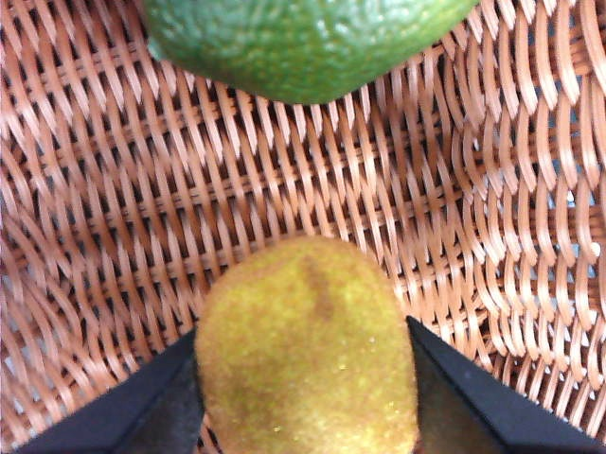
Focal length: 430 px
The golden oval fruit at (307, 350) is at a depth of 8.8 centimeters.
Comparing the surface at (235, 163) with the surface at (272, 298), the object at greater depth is the surface at (235, 163).
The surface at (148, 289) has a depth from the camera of 13.9 centimeters.
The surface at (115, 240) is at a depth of 13.7 centimeters.
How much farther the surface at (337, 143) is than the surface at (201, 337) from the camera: 3.8 centimeters.
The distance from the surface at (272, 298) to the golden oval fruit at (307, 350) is 1.3 centimeters.
